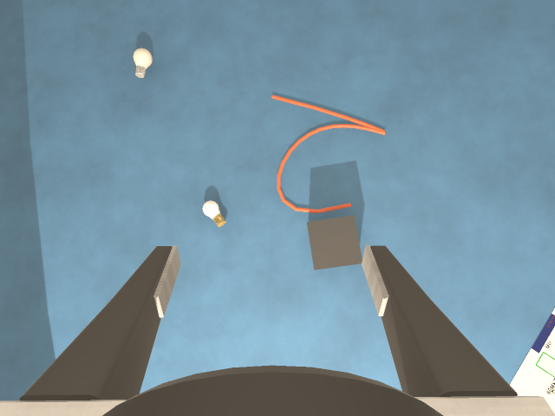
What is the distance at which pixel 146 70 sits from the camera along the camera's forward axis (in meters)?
0.470

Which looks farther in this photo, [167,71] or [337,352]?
[167,71]

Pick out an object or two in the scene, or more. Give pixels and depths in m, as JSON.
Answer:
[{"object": "bulb", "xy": [213, 212], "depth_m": 0.402}, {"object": "cube", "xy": [334, 243], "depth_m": 0.346}]

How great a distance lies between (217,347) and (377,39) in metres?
0.435

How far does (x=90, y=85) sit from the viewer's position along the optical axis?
1.564 ft

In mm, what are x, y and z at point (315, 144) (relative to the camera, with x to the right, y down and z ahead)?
(47, -80, 421)

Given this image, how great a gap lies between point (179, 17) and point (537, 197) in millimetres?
517

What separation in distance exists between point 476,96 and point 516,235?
0.563 ft

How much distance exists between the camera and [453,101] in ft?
1.348

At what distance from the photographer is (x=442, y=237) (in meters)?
0.382

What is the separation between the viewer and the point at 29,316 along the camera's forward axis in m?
0.422

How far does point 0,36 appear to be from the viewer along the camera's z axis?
20.17 inches

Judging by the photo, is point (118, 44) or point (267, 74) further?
point (118, 44)

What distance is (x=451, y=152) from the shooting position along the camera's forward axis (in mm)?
400

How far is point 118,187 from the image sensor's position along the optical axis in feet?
1.448

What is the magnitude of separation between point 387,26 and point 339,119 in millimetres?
143

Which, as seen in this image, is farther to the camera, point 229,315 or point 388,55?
point 388,55

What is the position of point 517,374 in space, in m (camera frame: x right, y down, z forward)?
(0.796, 0.554, 1.113)
